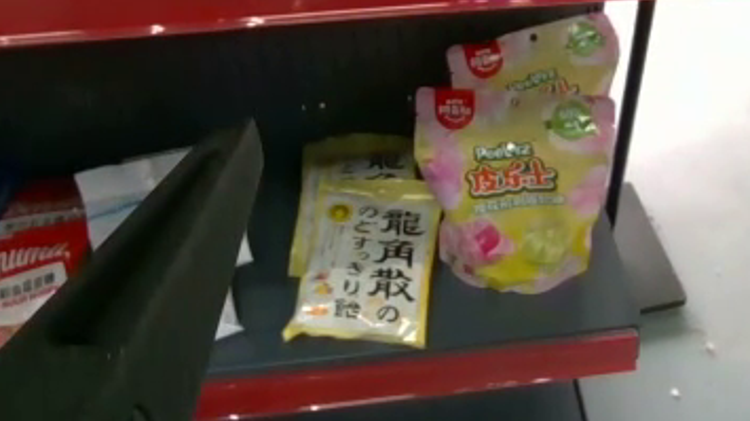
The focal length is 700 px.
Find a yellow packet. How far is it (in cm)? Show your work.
Pixel: (370, 265)
Opposite edges: (311, 255), (429, 268)
Apparent size = sqrt((429 - 311)^2 + (268 - 255)^2) = 119 px
Real size: about 12.0 cm
Depth = focal length * real size / apparent size = 700 * 12.0 / 119 = 70.6 cm
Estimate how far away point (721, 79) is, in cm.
184.1
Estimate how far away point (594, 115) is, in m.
0.599
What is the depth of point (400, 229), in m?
0.733
